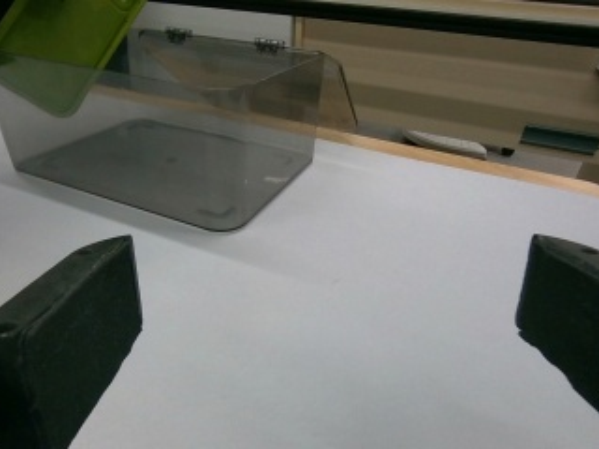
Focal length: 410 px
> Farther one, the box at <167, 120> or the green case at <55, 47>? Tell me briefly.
My answer is the green case.
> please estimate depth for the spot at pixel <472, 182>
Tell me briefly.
Its depth is about 38.0 centimeters.
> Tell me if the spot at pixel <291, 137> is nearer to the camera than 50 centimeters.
yes
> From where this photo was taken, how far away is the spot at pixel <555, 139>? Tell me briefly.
About 126.2 centimeters.
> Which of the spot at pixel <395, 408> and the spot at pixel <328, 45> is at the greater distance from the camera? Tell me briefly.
The spot at pixel <328, 45>.
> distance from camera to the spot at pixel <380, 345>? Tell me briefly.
Around 20.4 centimeters.
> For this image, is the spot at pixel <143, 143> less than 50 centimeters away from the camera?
yes
